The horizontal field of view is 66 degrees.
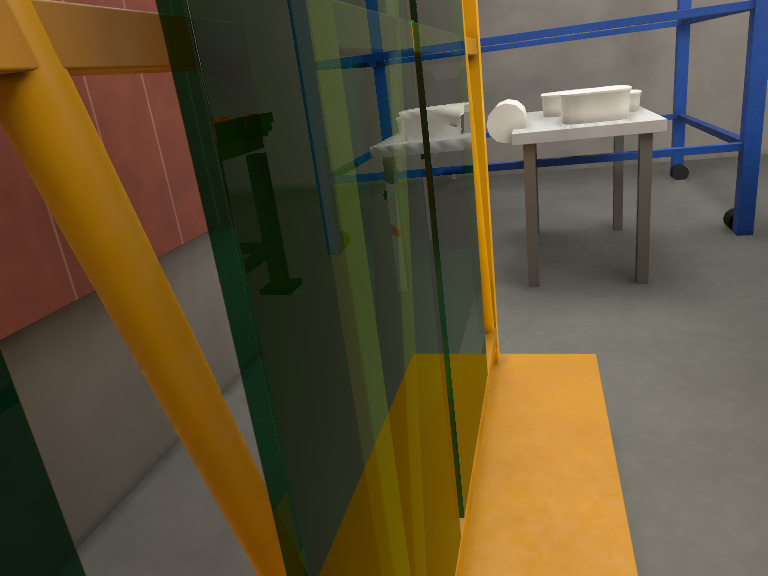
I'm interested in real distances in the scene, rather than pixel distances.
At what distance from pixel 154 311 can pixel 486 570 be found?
86.3 cm

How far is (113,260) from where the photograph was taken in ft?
1.176

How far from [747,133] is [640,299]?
1.201 meters

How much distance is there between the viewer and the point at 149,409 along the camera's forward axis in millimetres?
1775

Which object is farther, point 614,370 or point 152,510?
point 614,370

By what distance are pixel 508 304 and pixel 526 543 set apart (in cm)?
165.8

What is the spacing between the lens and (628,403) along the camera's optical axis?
70.98 inches

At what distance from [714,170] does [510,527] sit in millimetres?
4604

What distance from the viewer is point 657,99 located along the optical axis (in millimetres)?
5181

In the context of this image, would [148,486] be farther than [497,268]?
No

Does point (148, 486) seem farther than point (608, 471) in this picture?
Yes

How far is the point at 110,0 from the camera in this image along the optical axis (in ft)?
5.275

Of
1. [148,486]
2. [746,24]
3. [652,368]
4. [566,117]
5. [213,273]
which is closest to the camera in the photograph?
[148,486]

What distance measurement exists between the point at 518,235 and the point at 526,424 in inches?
94.73

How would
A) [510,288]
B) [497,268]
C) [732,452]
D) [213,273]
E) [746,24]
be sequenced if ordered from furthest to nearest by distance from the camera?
1. [746,24]
2. [497,268]
3. [510,288]
4. [213,273]
5. [732,452]

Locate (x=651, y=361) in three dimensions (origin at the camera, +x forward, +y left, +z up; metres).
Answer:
(2.024, -0.922, -0.253)

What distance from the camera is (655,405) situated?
5.825 feet

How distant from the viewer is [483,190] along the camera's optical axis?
61.04 inches

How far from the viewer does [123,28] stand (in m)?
0.362

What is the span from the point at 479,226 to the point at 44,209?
1034 millimetres

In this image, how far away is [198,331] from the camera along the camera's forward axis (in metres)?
2.036

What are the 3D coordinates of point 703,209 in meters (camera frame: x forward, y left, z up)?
(3.724, -2.026, 0.498)

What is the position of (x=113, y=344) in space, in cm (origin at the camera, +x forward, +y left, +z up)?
(163.6, 75.4, -15.7)
